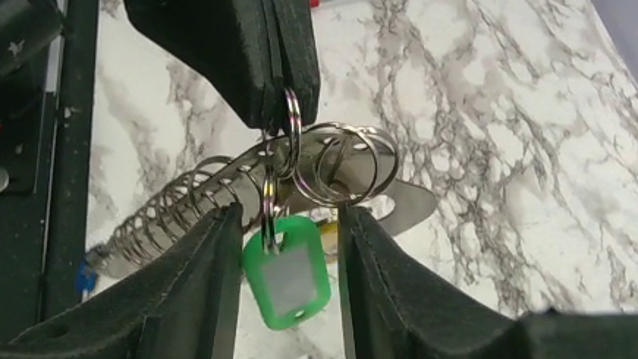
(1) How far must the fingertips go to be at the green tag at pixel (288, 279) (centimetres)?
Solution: 1.5 centimetres
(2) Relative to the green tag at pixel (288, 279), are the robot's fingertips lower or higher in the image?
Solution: higher
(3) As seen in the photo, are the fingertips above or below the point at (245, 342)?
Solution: above
